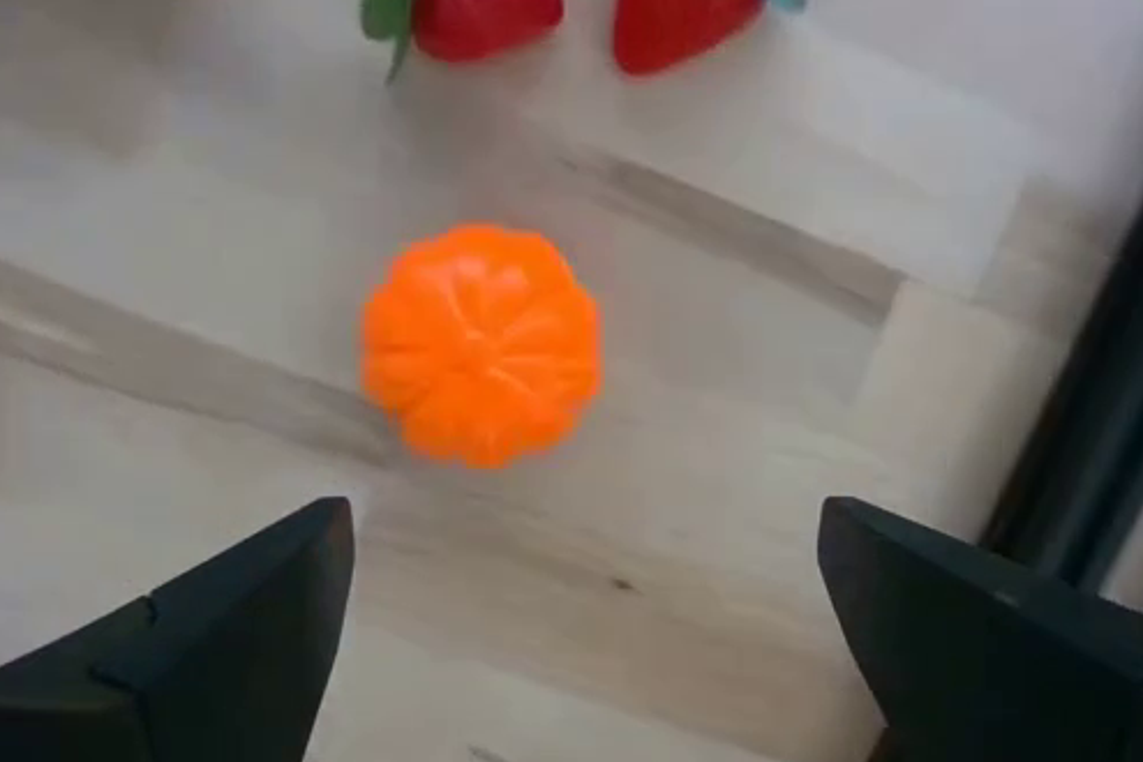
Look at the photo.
<question>What's the minimum gripper opening that fits around the orange?
(A) 4.8 cm
(B) 2.5 cm</question>
<answer>A</answer>
